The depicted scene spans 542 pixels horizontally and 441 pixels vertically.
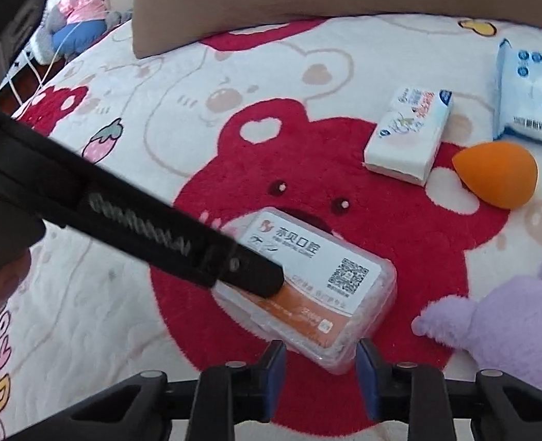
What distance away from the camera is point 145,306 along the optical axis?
0.800 ft

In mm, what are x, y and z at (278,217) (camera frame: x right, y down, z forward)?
(4, -2, 214)

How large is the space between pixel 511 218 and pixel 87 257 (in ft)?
1.041

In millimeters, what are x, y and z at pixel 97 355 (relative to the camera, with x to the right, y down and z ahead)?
(-121, 87, 231)

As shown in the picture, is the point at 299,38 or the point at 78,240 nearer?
the point at 78,240

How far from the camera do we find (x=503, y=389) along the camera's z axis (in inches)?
2.81

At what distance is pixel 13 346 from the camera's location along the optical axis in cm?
26.4

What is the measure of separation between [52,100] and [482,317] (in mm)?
710

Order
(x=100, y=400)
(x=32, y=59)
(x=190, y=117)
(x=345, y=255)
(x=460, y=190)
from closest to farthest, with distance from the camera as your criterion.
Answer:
(x=100, y=400) → (x=345, y=255) → (x=460, y=190) → (x=190, y=117) → (x=32, y=59)

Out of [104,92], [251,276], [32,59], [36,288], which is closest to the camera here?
[251,276]

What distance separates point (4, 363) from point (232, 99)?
1.053 feet

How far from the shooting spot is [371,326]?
172mm

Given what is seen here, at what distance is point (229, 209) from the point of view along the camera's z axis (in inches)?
10.65

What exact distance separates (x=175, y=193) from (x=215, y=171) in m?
0.037

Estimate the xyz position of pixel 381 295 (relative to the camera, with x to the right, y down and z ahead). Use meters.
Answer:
(0.051, 0.035, 0.171)

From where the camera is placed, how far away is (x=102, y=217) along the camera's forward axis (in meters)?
0.103

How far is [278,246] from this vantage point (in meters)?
0.201

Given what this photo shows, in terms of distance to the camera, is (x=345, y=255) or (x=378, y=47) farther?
(x=378, y=47)

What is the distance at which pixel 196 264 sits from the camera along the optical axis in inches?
4.93

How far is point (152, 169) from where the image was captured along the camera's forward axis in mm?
341

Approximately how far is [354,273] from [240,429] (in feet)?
0.317

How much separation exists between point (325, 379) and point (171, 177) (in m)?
0.216

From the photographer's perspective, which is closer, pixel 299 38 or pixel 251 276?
pixel 251 276
